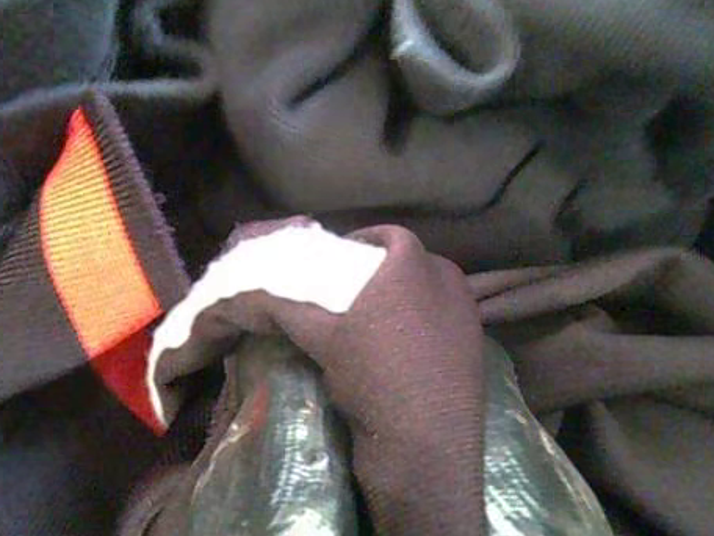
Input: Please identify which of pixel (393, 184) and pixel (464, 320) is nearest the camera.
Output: pixel (464, 320)
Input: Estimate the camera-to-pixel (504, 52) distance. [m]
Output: 0.083
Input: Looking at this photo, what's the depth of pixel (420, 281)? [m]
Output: 0.067
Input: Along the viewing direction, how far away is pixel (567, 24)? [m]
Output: 0.081
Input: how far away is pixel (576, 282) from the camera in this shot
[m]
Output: 0.096
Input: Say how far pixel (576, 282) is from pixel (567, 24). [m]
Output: 0.036
